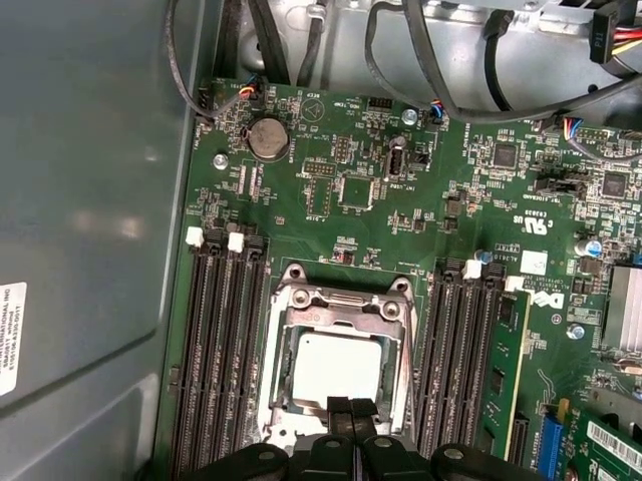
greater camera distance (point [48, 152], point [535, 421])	point [535, 421]
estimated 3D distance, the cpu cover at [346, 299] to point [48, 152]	13.8cm
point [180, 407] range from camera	20.8cm
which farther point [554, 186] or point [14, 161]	point [554, 186]
